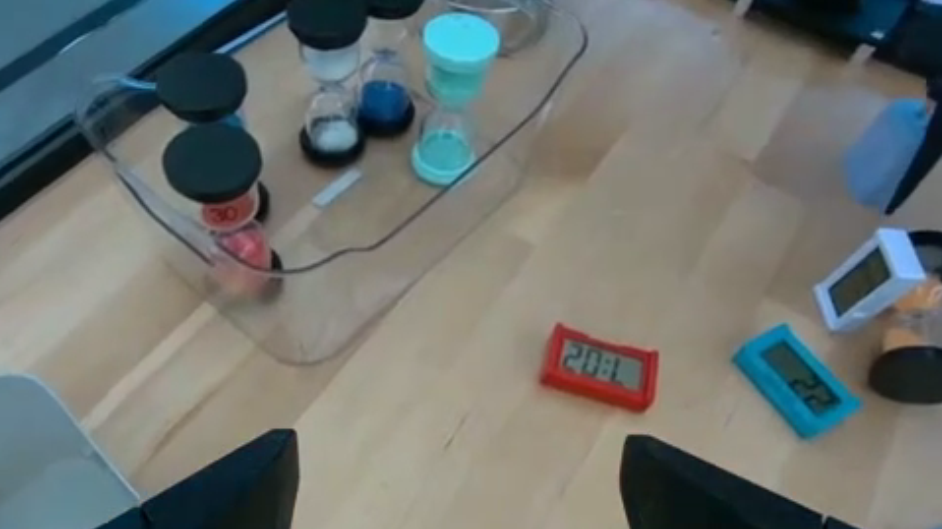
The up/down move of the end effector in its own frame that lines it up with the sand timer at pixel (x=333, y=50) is 9.2 cm up.
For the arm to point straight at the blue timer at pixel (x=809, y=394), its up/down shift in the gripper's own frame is 9.3 cm down.
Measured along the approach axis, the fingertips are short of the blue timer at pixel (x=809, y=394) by 23.7 cm.
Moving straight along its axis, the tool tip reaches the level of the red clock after 24.2 cm.
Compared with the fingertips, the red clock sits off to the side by 10.4 cm to the right.
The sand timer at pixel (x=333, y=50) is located 31.9 cm from the end effector's fingertips.
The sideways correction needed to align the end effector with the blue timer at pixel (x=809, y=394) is 22.6 cm to the right.
